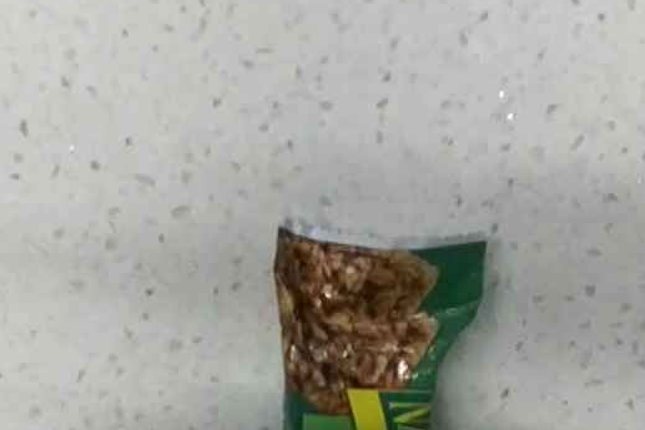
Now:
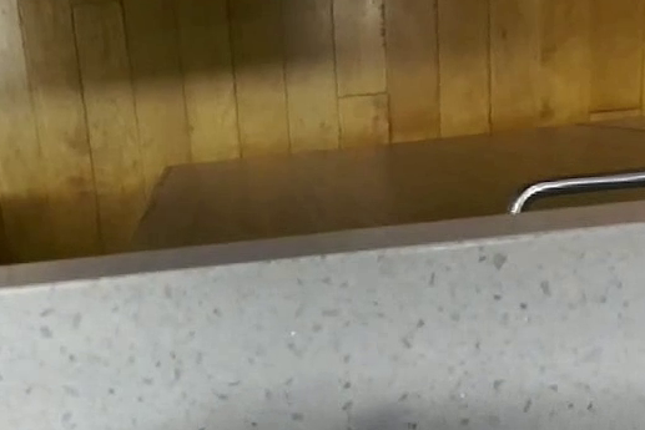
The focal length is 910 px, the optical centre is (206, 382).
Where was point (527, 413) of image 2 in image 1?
[576, 150]
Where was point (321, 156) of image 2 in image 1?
hidden
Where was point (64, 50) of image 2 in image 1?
out of view
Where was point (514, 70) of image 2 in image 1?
out of view
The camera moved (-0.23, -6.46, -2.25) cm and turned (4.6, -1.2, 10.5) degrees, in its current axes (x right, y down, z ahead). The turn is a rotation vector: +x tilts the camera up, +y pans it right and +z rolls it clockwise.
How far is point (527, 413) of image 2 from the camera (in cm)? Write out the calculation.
Same point in image 1: (576, 150)
Lens distortion: small
With the camera's turn undone = (576, 150) rotated by (-4.6, 1.2, -10.5) degrees = (549, 160)
Shift in y = 160 - 413 = -253 px
Pixels from centre = 160 - 382 = -222 px
Depth = (focal length * move down - pixels from centre * move ahead) / shift = (910 * (-6.46) - (-222) * (-2.25)) / (-253) = (-5878.6 - 499.5) / (-253) = -6378.1 / (-253) = 25.2 cm
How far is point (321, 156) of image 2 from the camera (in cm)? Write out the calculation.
Same point in image 1: hidden, so can't triangulate
Depth by eye ~ 104.1 cm
